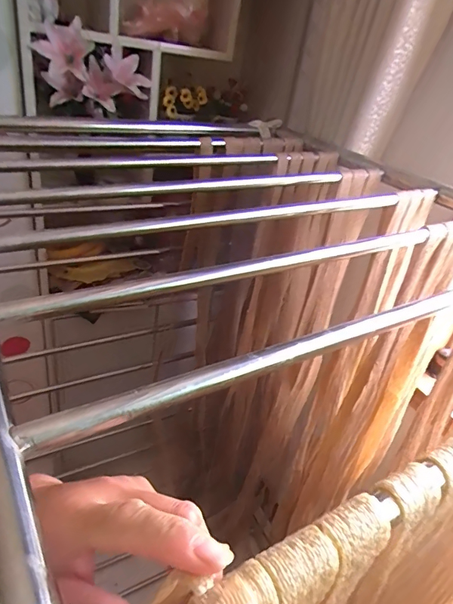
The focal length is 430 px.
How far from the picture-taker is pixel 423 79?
88.6 cm

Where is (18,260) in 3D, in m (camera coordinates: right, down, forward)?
(-0.441, -0.087, 0.904)

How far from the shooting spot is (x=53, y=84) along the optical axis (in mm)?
939

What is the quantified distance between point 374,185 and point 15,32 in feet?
2.538

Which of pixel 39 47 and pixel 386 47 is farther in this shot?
pixel 39 47

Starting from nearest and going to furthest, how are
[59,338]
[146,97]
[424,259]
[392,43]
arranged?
[424,259], [392,43], [146,97], [59,338]

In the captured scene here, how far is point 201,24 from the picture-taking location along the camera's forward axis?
112.5 centimetres

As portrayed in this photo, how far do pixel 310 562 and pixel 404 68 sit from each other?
94.2cm

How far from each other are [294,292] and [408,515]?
806 mm

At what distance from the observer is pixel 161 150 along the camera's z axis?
879mm

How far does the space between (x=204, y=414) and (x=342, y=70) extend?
1046 mm

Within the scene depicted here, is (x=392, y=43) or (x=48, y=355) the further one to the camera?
(x=48, y=355)

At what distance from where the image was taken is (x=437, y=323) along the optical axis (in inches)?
27.98

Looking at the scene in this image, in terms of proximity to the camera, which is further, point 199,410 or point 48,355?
point 199,410

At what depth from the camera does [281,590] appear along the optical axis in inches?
7.06

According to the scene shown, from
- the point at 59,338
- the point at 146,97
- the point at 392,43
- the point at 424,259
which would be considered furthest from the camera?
the point at 59,338

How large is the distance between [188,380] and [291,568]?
128 millimetres

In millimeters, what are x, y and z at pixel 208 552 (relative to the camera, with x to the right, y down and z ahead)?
(-7, 101, 172)

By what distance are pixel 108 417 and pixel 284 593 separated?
131mm

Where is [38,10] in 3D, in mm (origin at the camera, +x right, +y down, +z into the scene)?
(-387, -601, 878)

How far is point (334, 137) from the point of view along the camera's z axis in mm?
951

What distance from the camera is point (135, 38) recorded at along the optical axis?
1.011 meters

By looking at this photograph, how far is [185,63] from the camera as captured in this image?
1.159 m
